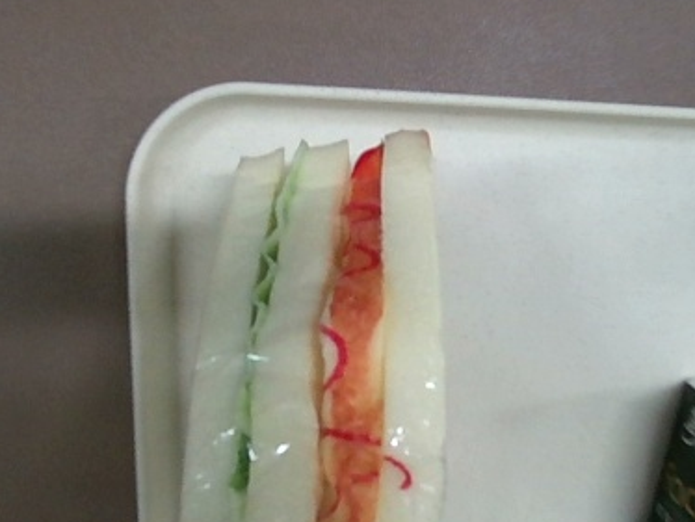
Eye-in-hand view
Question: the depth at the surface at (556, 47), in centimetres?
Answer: Close to 22.8 cm.

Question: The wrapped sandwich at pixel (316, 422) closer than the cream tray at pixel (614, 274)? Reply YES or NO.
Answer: YES

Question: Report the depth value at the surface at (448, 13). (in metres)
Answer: About 0.226 m from the camera.

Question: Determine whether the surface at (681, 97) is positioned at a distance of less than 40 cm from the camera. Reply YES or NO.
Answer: YES

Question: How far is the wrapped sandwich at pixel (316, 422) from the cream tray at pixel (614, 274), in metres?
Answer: Just about 0.151 m.

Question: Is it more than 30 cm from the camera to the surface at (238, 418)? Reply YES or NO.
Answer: NO

